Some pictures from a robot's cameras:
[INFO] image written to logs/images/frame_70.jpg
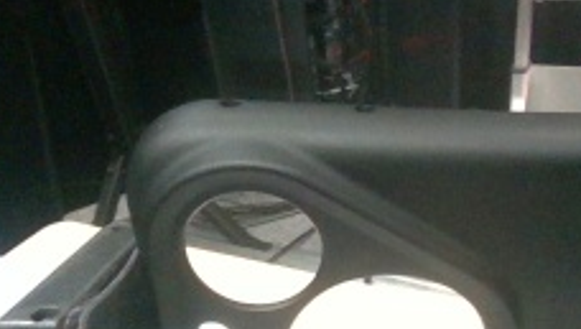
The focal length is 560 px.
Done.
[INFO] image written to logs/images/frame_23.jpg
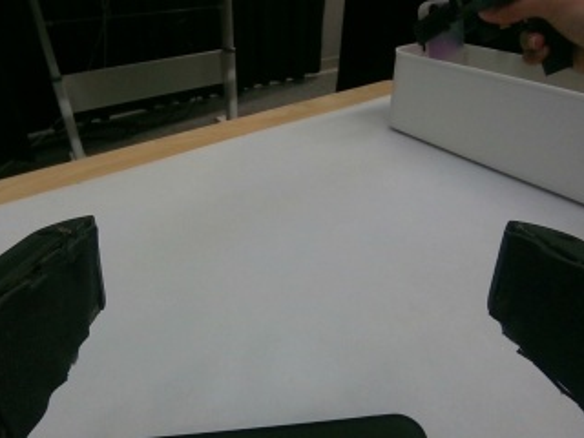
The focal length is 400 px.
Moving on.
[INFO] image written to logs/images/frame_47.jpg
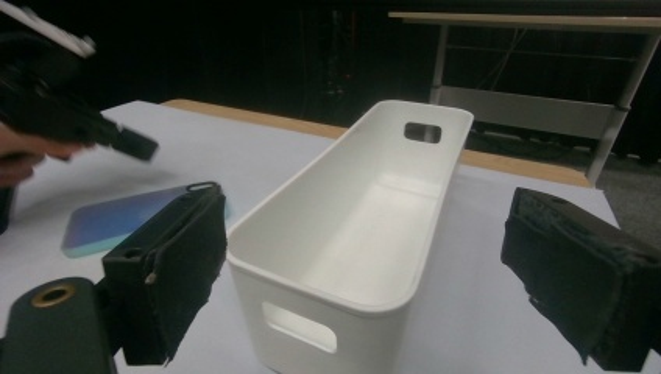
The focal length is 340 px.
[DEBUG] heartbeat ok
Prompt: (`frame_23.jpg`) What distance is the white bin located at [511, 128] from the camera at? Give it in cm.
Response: Around 40 centimeters.

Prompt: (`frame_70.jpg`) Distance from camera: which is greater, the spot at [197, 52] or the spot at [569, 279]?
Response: The spot at [197, 52].

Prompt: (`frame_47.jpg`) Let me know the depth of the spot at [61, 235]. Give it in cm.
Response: Around 33 centimeters.

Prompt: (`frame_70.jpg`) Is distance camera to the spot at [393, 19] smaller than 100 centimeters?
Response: No.

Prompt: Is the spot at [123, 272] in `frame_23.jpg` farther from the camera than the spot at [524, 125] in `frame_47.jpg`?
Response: No.

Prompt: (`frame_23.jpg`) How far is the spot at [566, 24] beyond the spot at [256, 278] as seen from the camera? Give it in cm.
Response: Around 9 centimeters.

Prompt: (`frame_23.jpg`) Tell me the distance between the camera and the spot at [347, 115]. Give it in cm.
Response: Around 55 centimeters.

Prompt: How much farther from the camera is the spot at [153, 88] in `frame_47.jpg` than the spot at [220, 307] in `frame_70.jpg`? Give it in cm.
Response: 137 centimeters.

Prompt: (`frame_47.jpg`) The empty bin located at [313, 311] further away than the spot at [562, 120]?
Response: No.

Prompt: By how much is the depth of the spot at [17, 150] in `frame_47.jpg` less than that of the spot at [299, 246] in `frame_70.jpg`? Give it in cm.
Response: 134 centimeters.

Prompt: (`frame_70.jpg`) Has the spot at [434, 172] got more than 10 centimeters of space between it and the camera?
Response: No.

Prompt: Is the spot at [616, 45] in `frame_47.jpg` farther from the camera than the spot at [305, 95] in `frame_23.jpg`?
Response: No.

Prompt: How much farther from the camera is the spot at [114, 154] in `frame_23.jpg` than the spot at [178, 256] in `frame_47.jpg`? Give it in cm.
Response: 41 centimeters.

